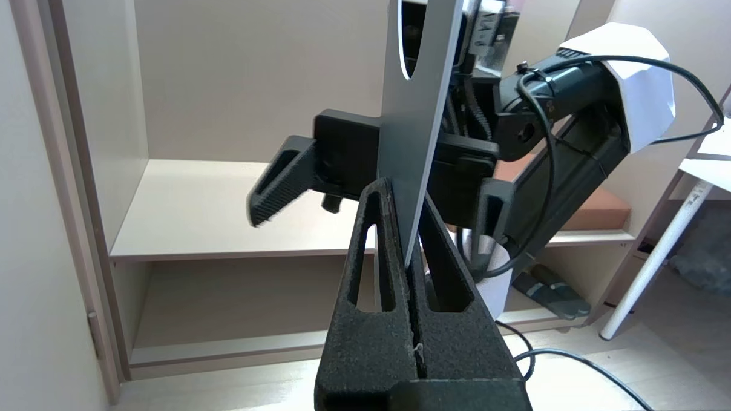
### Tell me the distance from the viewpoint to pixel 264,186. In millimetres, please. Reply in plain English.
It's 226 mm away.

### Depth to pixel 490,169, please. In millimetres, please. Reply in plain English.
Estimated at 230 mm.

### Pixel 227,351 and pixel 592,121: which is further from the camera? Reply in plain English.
Pixel 227,351 is further.

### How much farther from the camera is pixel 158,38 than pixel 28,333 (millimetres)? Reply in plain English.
493 mm farther.

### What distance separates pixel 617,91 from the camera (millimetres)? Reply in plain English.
The depth is 371 mm.

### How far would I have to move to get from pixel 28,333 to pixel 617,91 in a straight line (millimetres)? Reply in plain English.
Around 754 mm.

